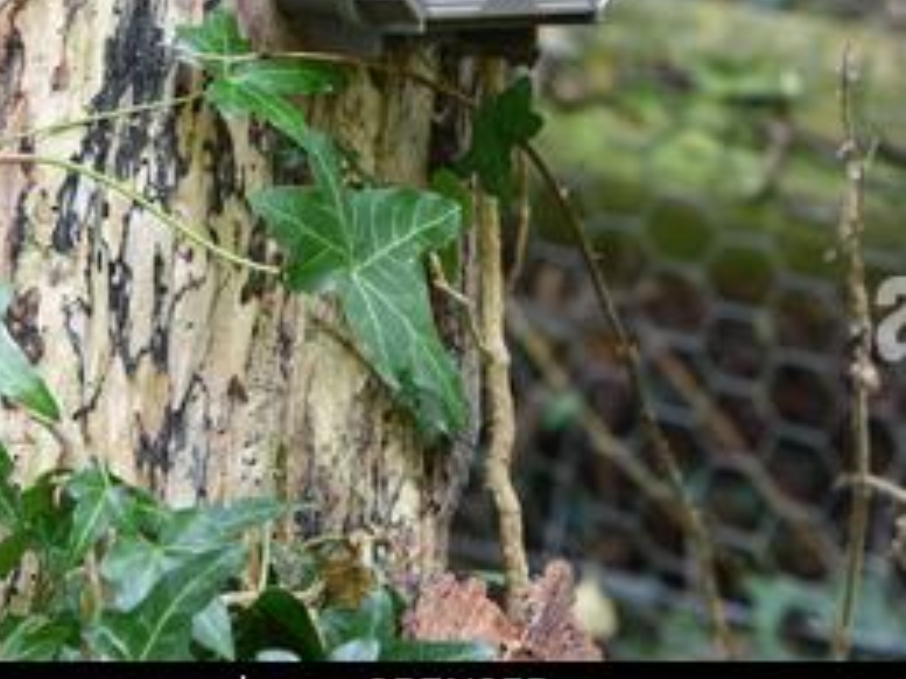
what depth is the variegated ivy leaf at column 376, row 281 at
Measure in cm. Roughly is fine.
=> about 102cm
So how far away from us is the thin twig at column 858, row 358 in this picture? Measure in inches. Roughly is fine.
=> about 49in
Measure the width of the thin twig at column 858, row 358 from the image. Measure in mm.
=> about 7mm
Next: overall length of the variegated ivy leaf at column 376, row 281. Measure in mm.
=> about 78mm
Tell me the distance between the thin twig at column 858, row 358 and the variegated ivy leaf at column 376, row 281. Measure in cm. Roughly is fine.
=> about 27cm
